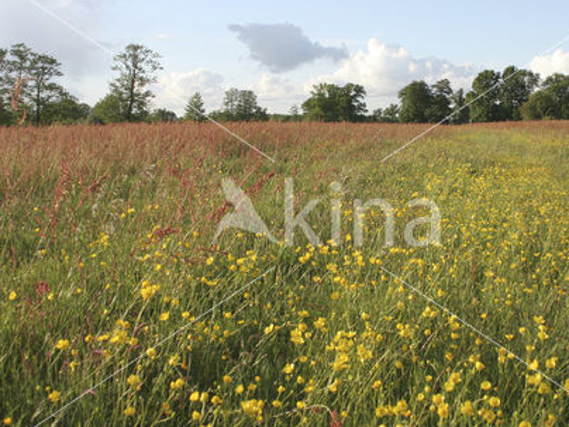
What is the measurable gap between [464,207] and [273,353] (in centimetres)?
332

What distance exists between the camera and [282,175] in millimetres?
6473

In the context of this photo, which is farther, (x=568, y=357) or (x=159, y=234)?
(x=159, y=234)

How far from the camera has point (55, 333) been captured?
2155mm

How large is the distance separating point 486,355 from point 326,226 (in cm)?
211

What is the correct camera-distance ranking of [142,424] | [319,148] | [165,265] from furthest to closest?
[319,148], [165,265], [142,424]

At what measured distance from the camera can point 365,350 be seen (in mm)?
1764

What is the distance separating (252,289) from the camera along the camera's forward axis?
8.88ft

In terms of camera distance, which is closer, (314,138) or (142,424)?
(142,424)

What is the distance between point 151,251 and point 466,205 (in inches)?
135

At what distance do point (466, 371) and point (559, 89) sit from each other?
215ft

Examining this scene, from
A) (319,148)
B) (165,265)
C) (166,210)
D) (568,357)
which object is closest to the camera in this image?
(568,357)

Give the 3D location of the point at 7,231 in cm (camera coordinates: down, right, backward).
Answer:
(15, -221, -366)

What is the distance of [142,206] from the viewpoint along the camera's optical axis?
444cm

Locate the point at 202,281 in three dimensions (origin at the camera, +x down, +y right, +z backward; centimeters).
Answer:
(42, -50, -269)

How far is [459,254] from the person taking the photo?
3.18 metres

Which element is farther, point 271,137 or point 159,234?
point 271,137

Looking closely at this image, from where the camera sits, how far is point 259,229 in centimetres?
369

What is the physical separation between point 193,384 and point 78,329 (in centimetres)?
69

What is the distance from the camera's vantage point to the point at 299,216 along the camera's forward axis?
13.3ft

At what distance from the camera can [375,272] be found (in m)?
2.96

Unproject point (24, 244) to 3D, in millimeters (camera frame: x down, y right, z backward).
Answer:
(243, -2010, -3524)

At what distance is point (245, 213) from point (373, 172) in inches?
146
